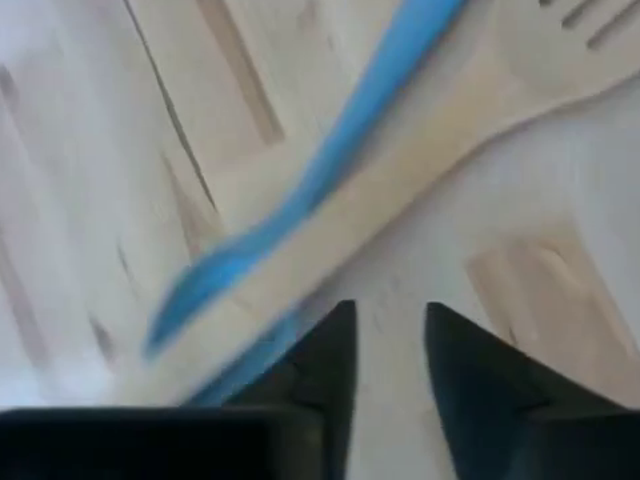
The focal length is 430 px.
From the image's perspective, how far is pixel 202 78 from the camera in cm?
20.1

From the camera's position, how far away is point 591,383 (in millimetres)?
149

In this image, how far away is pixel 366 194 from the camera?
176 millimetres

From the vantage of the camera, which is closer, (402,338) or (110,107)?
(402,338)

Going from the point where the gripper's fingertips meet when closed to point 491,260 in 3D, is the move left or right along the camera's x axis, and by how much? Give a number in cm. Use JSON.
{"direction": "right", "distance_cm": 4.7}

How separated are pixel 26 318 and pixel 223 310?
0.122 metres

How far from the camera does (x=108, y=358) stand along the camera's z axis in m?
0.217

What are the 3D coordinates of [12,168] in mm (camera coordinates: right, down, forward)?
(-160, -37, 236)

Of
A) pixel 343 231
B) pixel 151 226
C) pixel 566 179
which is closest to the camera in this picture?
pixel 566 179

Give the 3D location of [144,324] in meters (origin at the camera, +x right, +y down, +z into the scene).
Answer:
(-0.083, 0.040, 0.211)

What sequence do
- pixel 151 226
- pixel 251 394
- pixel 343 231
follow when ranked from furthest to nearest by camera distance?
pixel 151 226
pixel 343 231
pixel 251 394

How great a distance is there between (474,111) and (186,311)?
146 mm

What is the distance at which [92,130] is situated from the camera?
22.0 cm

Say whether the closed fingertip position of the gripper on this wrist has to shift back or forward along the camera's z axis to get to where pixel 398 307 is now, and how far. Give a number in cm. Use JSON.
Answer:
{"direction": "forward", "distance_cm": 6.4}

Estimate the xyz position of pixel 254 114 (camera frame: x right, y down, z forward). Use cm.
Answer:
(-2.9, -5.5, 19.3)

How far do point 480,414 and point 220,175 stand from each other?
0.517 ft

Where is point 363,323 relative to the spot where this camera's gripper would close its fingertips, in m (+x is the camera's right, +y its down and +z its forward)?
(-0.001, 0.014, 0.069)

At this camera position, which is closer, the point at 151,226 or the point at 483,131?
the point at 483,131

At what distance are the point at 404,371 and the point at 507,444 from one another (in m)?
0.114

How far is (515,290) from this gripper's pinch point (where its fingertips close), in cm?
7.5

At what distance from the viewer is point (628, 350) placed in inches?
5.73

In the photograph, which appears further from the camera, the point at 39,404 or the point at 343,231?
the point at 39,404

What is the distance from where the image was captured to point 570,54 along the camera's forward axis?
152 millimetres

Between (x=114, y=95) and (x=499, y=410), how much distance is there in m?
0.220

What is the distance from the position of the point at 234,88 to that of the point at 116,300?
4.55 inches

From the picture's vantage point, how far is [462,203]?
16.4 cm

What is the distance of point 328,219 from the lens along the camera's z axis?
182 millimetres
